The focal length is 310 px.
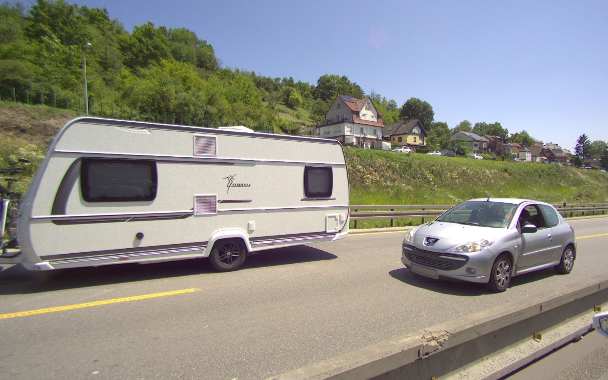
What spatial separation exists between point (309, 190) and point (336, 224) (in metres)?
1.01

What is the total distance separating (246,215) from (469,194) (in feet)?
105

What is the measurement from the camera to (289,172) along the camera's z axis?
6297mm

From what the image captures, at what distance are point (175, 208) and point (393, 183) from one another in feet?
74.9

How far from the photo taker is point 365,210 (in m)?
7.33

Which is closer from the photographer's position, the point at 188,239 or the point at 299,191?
the point at 188,239

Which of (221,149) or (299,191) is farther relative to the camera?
(299,191)

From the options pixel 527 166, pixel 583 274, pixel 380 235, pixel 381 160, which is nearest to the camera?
pixel 583 274

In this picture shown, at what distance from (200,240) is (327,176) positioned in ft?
9.51

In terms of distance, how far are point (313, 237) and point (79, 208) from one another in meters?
4.25

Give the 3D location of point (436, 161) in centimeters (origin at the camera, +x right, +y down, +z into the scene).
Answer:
(1707, -381, 4075)

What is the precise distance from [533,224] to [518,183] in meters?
56.2

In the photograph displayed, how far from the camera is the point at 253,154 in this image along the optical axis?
5919mm

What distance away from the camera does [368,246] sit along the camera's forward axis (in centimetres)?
839

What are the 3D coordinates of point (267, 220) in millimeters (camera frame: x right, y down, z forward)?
(-757, 527, 6062)

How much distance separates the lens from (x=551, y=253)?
5.87m

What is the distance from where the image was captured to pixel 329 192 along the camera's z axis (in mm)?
6803

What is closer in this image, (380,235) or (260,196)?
(260,196)

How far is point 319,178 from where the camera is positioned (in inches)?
262

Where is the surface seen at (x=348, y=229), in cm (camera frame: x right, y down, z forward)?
(94, 80, 704)

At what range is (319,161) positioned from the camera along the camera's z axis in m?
6.73

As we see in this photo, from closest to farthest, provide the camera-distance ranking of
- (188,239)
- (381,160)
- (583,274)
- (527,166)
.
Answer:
(188,239) < (583,274) < (381,160) < (527,166)

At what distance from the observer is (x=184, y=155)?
5283 millimetres
